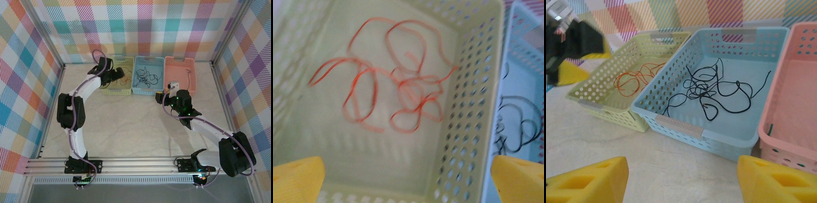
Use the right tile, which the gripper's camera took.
The distance separating the blue basket @ (681, 127) from the fingertips is 0.14 meters.
